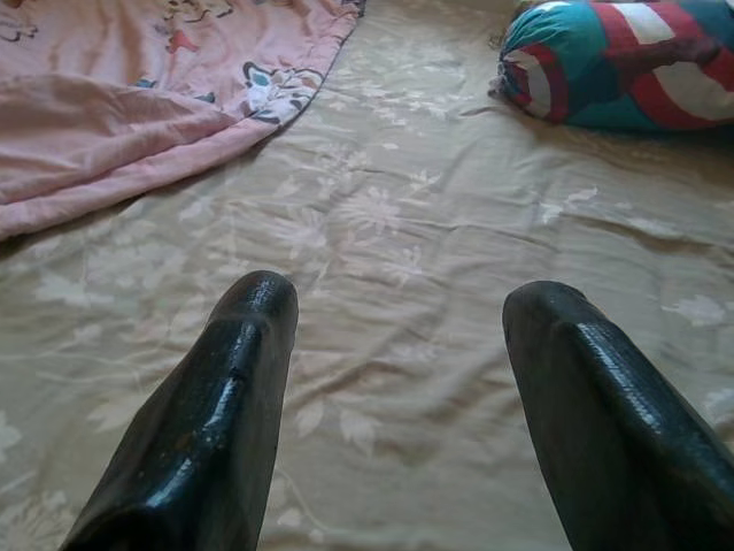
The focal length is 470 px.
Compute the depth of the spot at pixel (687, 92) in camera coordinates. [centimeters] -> It's roughly 75.1 cm from the lens.
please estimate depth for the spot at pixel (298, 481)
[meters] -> About 0.343 m from the camera.
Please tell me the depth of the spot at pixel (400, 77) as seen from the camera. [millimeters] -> Depth: 871 mm.
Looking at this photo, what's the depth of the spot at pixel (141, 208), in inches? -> Around 20.1 in.
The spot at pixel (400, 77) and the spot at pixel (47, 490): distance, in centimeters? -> I get 81.4 cm.
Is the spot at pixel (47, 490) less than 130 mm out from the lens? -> No
